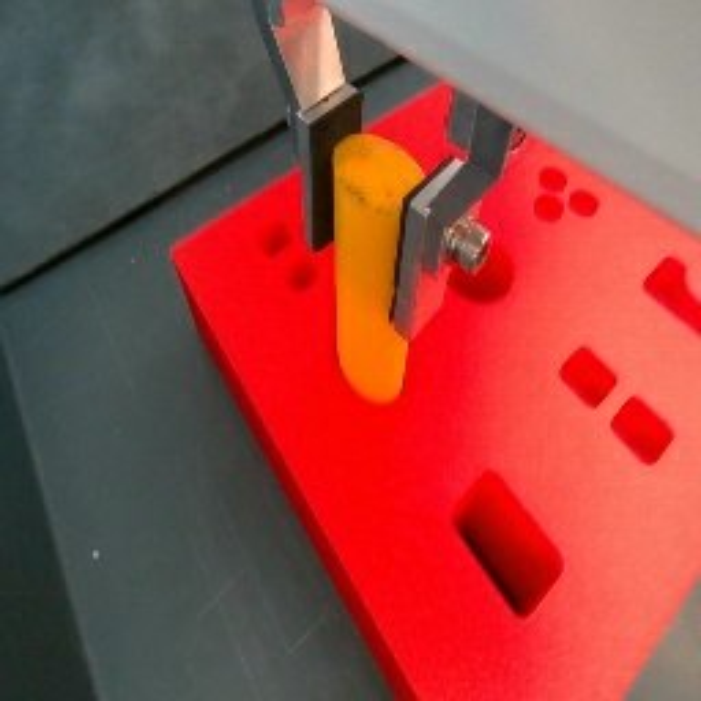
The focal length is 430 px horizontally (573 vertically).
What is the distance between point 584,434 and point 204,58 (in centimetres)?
31.9

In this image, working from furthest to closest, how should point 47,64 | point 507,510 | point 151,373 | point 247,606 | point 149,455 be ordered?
1. point 47,64
2. point 151,373
3. point 149,455
4. point 247,606
5. point 507,510

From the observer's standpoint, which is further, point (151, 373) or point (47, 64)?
point (47, 64)

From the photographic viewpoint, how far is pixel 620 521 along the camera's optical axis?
15.5 centimetres

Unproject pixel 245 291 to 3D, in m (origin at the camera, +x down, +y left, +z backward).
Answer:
(-0.023, 0.048, -0.214)

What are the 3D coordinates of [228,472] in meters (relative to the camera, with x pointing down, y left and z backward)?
(0.047, 0.059, -0.224)

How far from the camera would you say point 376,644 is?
0.533 feet

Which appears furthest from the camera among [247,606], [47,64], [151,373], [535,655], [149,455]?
[47,64]

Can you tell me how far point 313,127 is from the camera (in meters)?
0.12

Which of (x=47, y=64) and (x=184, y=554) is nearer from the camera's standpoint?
(x=184, y=554)

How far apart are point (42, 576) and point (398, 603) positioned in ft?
0.52

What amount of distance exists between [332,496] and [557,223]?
0.16 metres

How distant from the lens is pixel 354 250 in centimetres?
13.3

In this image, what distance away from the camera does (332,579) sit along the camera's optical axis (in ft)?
0.64

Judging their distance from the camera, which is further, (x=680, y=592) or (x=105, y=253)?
(x=105, y=253)

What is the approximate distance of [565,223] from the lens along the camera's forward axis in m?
0.23

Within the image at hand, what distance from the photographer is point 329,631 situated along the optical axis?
0.19 m

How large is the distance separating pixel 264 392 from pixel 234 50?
24.7 cm

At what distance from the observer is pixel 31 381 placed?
0.834 feet

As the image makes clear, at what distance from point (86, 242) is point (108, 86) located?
0.275ft

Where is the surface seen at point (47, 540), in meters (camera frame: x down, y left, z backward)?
(0.068, 0.142, -0.205)

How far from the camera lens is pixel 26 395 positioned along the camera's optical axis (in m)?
0.25

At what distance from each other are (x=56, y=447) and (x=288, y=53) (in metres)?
0.21
